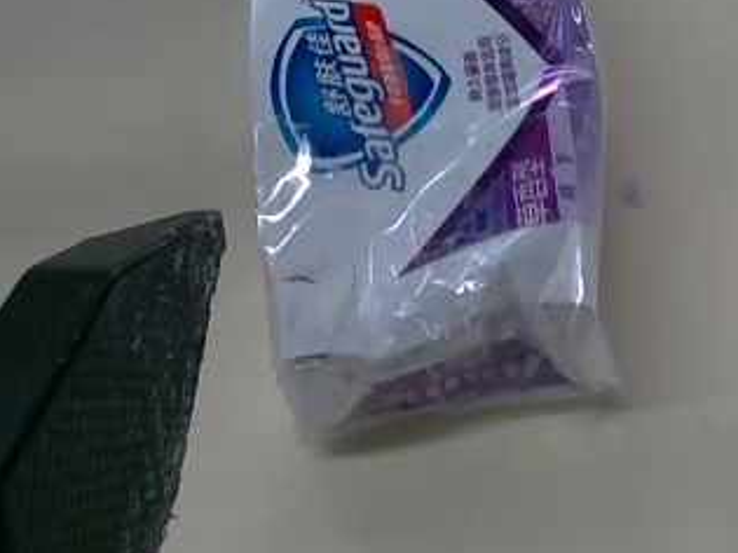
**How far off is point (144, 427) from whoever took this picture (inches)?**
3.3in

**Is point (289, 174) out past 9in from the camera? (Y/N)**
N

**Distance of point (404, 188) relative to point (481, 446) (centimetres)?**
4.2cm

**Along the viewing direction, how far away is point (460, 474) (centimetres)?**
14.5cm

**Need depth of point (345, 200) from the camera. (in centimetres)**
13.9cm

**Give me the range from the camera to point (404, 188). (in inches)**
5.5in

